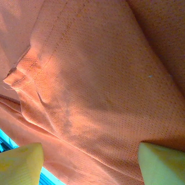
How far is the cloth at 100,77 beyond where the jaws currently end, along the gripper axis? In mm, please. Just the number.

16

